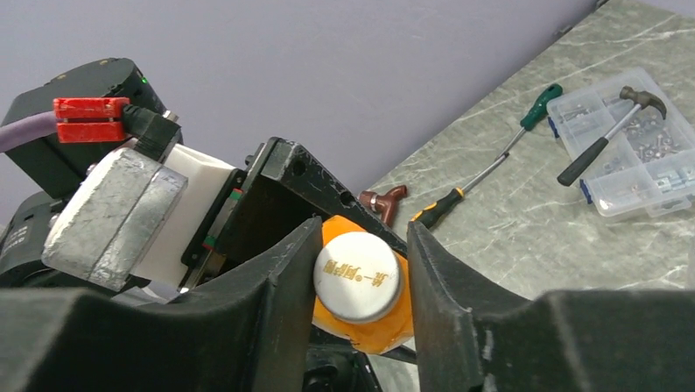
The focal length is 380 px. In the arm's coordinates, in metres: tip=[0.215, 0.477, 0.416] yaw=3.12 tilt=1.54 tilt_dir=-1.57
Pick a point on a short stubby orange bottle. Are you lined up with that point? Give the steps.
Short stubby orange bottle: pixel (361, 274)
Where the gripper would land if it went straight down: (540, 388)
Error right in the picture ≈ 0.004 m
Error up in the picture ≈ -0.023 m, ignoring height (the point only appears above the landing spot because of the viewpoint)
Picture right, in the arm's axes = (cos(yaw), sin(yaw)) = (cos(3.12), sin(3.12)) = (-1.000, 0.022)
Picture up, in the arm's axes = (-sin(yaw), cos(yaw)) = (-0.022, -1.000)
Move = error right × picture right + error up × picture up = 0.004 × (-1.000, 0.022) + (-0.023) × (-0.022, -1.000) = (-0.003, 0.023) m
New position = tip + move = (0.215, 0.477) + (-0.003, 0.023) = (0.212, 0.500) m
Length of the move = √((-0.003)² + 0.023²) = 0.023 m
Lined up (within 0.02 m)? 0.023 ≥ 0.02, so no
